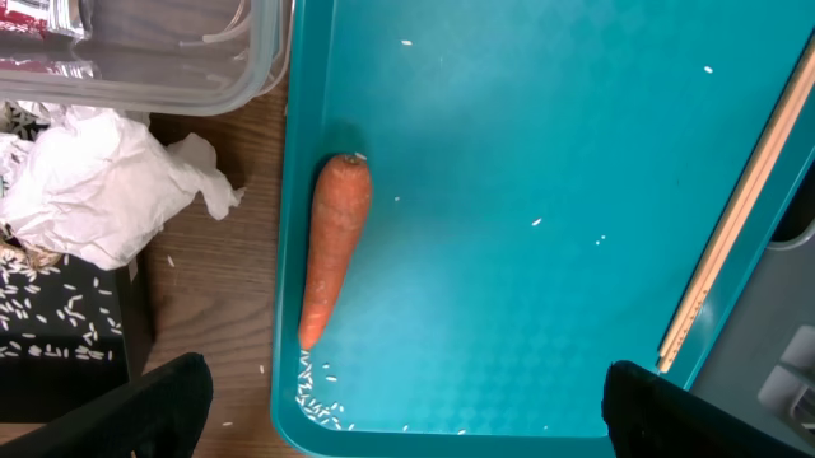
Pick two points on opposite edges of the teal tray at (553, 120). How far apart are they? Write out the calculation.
Real size ≈ 27.3 cm
Opposite edges: (280, 226), (712, 229)
Apparent size = √((712 − 280)² + (229 − 226)²) = 432 px
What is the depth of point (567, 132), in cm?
23.4
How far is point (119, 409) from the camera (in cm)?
6.7
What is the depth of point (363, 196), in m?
0.21
